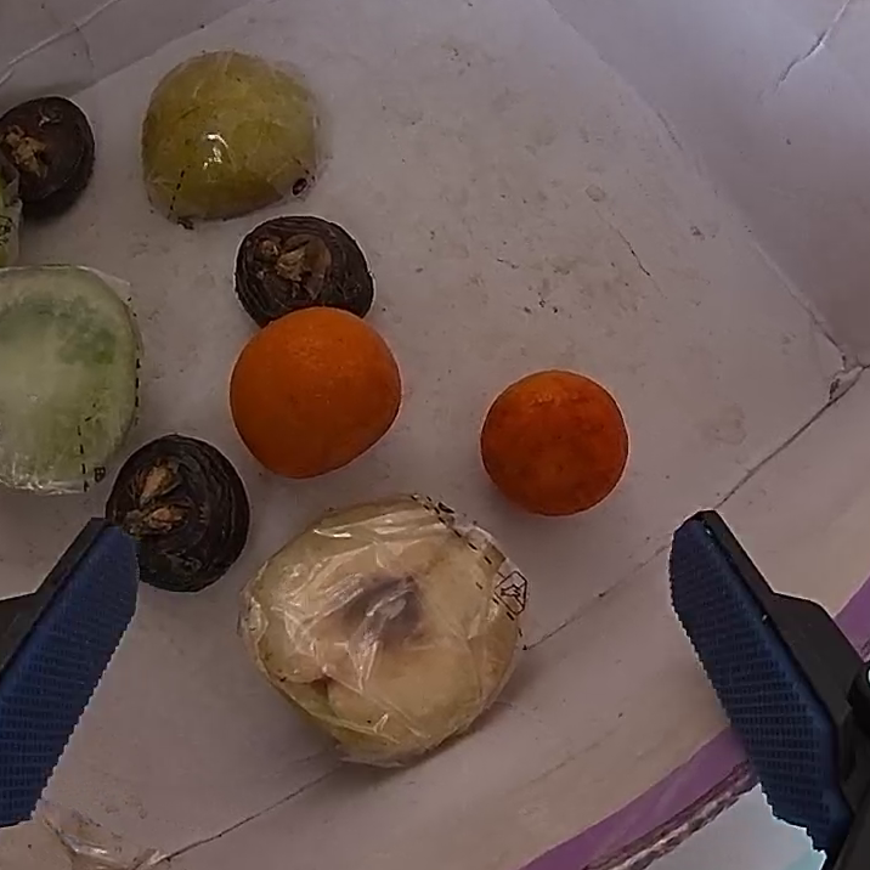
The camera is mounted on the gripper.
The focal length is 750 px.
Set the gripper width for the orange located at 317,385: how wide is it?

It measures about 4 centimeters.

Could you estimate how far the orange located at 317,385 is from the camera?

18 centimeters.

